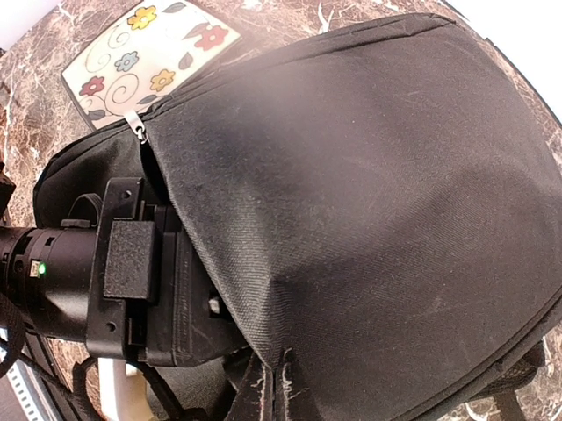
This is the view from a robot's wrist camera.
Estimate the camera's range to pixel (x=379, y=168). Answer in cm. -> That's 14.6 centimetres.
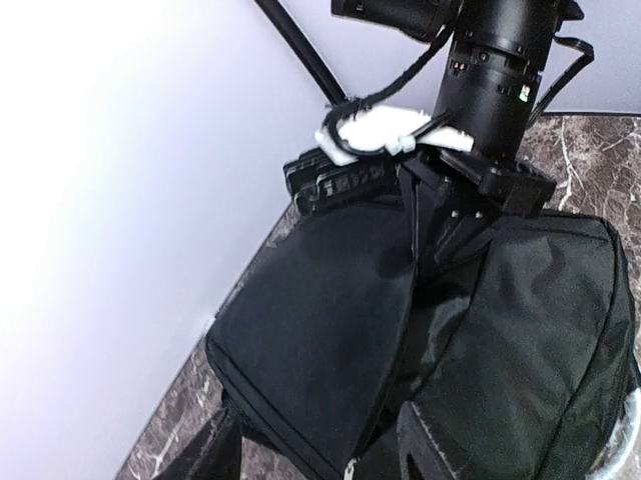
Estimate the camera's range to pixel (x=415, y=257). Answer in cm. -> That's 22.7 centimetres.
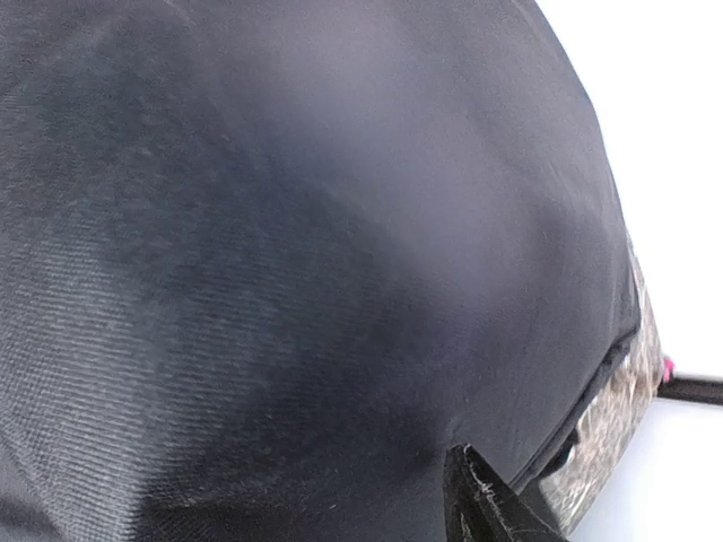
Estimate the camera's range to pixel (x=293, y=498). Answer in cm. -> That's 7.6 centimetres.
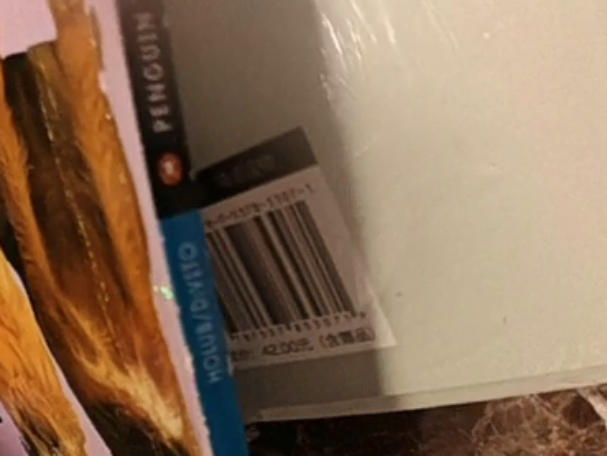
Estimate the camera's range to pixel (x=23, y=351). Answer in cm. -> That's 10.8 centimetres.
